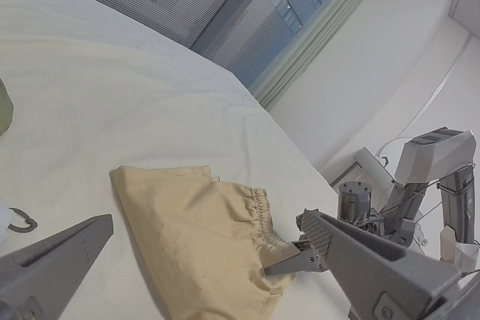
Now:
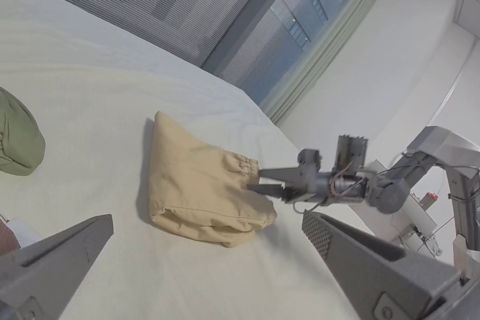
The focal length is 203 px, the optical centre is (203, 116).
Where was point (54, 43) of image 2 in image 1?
[35, 18]
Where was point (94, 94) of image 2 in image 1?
[71, 66]
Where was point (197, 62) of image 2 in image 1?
[187, 43]
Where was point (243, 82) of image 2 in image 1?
[234, 65]
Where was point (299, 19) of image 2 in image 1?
[293, 4]
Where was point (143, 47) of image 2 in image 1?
[130, 26]
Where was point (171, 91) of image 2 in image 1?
[155, 68]
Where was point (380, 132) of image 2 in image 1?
[370, 120]
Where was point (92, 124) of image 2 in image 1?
[66, 94]
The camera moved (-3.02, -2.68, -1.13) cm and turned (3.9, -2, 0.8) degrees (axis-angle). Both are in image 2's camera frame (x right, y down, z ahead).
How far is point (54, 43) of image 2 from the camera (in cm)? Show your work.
Match in image 1: (35, 18)
Lens distortion: too large to triangulate
Estimated depth ~ 42.6 cm
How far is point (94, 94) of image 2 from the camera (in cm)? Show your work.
Match in image 1: (71, 66)
Lens distortion: too large to triangulate
Estimated depth ~ 38.4 cm
